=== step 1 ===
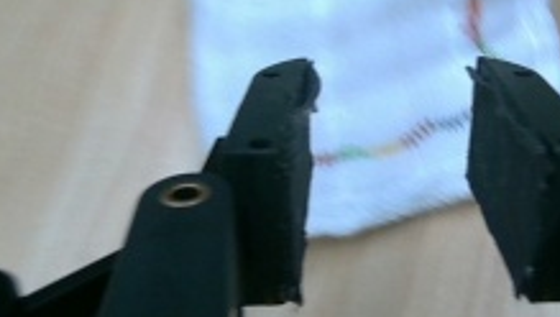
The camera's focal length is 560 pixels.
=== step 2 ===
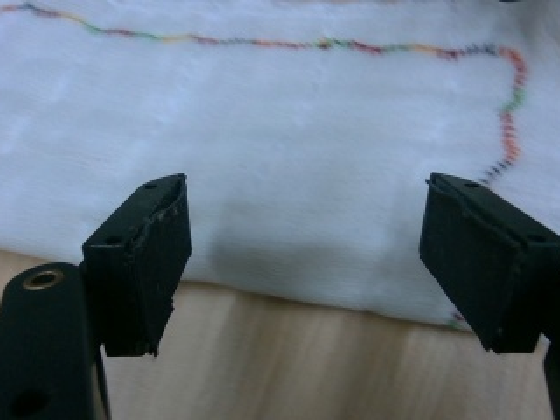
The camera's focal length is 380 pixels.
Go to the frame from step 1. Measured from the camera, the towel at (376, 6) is 24.2cm away.
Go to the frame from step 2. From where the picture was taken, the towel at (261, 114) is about 14.8cm away.
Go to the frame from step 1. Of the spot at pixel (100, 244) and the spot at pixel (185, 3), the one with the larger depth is the spot at pixel (185, 3).
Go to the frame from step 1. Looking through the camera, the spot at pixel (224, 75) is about 23.4cm away.
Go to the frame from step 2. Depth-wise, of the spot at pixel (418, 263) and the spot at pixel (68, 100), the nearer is the spot at pixel (418, 263).
